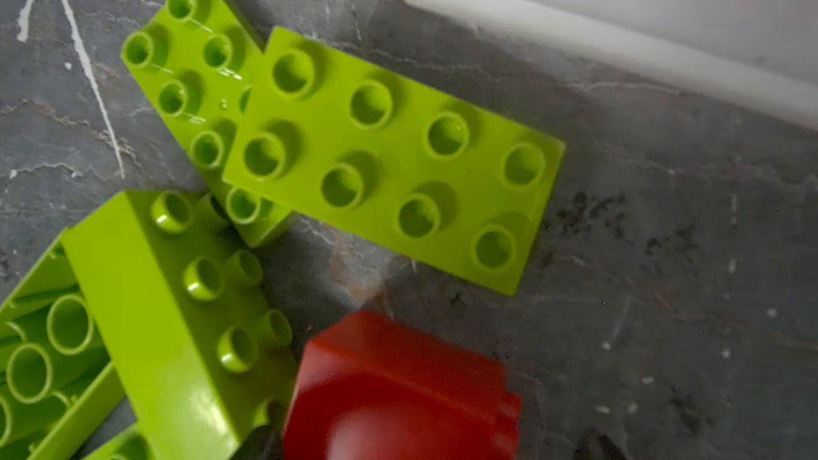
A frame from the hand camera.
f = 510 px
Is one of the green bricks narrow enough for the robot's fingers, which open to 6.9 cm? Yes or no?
Yes.
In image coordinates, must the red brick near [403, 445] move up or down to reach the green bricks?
up
